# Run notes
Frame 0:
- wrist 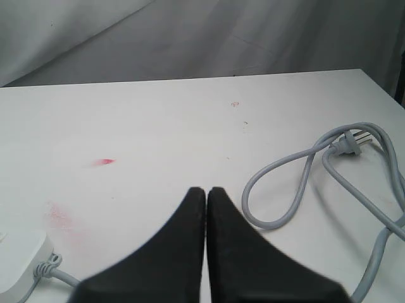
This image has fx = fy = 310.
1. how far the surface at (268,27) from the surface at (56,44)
607 mm
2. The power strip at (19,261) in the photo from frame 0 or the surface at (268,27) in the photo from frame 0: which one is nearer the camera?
the power strip at (19,261) in the photo from frame 0
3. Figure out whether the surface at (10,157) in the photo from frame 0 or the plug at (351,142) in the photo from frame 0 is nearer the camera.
the plug at (351,142) in the photo from frame 0
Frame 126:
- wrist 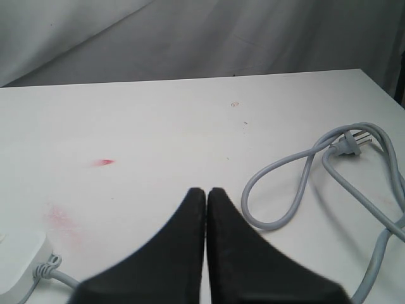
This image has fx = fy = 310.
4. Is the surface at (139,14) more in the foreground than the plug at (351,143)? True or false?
false
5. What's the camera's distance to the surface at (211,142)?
473 mm
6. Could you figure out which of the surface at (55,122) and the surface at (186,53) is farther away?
the surface at (186,53)
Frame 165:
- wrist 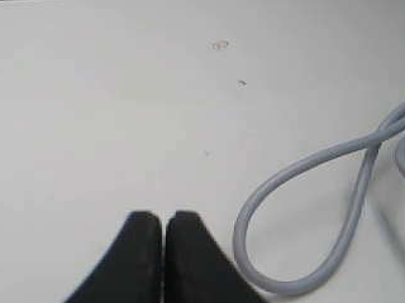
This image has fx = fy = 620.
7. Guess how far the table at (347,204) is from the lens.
396 mm
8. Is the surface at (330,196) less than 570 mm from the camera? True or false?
true
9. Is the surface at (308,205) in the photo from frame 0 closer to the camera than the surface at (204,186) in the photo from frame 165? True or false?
true
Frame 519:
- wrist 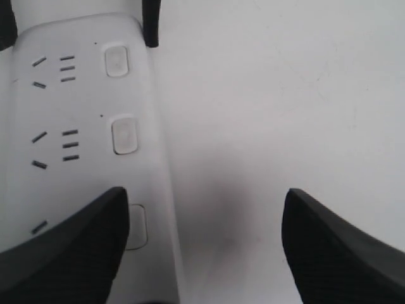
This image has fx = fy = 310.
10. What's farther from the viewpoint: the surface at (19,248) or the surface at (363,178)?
the surface at (363,178)
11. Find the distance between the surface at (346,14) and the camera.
198 mm
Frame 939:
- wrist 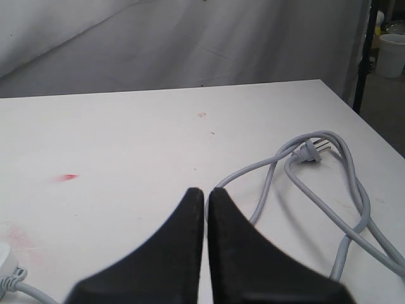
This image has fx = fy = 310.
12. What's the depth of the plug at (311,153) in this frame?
417 mm
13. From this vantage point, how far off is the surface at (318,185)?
400 mm
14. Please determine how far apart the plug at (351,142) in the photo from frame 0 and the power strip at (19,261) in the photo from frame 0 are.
387 mm
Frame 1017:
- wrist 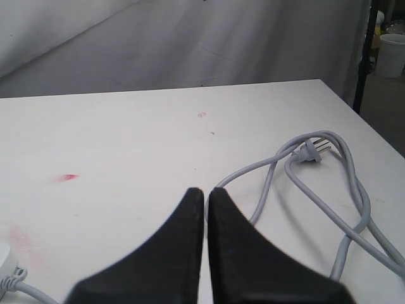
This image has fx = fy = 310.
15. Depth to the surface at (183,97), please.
642 mm
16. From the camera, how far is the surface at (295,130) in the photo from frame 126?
486 mm
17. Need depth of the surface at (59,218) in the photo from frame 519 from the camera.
133 mm
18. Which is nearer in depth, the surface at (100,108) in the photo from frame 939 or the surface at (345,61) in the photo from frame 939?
the surface at (100,108) in the photo from frame 939
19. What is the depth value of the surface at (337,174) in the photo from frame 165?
418 mm
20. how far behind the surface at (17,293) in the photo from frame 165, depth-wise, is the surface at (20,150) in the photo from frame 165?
103 mm
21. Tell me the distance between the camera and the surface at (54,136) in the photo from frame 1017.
528 mm
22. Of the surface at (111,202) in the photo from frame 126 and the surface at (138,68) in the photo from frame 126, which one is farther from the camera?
the surface at (138,68) in the photo from frame 126
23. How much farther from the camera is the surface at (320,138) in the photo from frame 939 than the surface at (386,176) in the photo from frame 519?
291 mm
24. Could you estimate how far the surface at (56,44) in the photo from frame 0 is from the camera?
902 mm
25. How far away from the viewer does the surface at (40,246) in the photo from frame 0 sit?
300 mm
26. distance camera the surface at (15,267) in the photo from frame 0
279 mm
